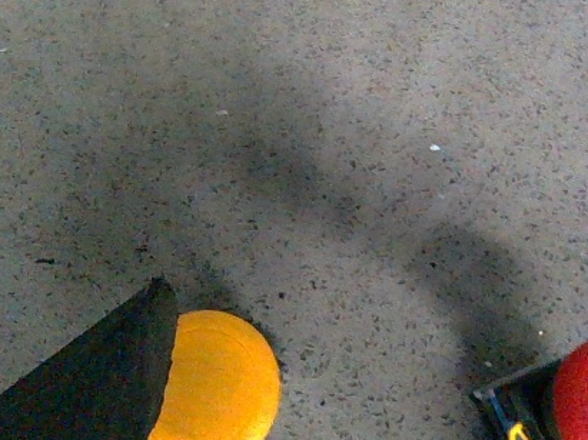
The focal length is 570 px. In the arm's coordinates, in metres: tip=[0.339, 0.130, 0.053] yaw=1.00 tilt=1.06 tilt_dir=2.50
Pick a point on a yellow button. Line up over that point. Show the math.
Yellow button: at (223, 390)
Spot straight below the gripper: (325, 410)
Error right in the picture ≈ -0.033 m
Error up in the picture ≈ -0.007 m, ignoring height (the point only appears above the landing spot because of the viewpoint)
Picture right, in the arm's axes = (cos(yaw), sin(yaw)) = (cos(1.00), sin(1.00)) = (0.540, 0.841)
Picture up, in the arm's axes = (-sin(yaw), cos(yaw)) = (-0.841, 0.540)
Move = error right × picture right + error up × picture up = -0.033 × (0.540, 0.841) + (-0.007) × (-0.841, 0.540) = (-0.012, -0.032) m
Goal = tip + move = (0.339, 0.130) + (-0.012, -0.032) = (0.327, 0.098) m
Length of the move = √((-0.012)² + (-0.032)²) = 0.034 m
Already lined up (within 0.02 m)? 0.034 ≥ 0.02, so no
